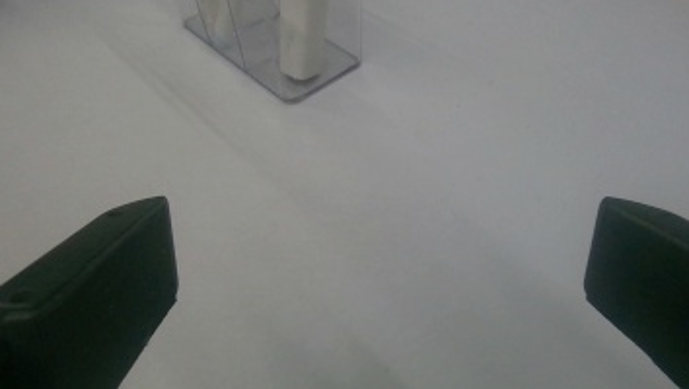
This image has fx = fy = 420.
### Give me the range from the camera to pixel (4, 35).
~0.284 meters

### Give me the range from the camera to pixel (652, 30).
~0.274 meters

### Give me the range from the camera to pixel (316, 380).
~0.148 meters

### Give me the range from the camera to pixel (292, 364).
~0.151 meters

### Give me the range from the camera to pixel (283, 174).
~0.205 meters

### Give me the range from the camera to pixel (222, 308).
~0.164 meters

